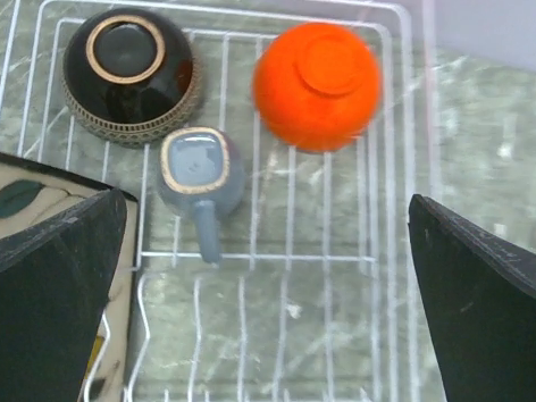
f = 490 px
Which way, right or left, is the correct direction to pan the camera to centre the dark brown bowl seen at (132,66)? left
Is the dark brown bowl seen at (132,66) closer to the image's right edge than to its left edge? no
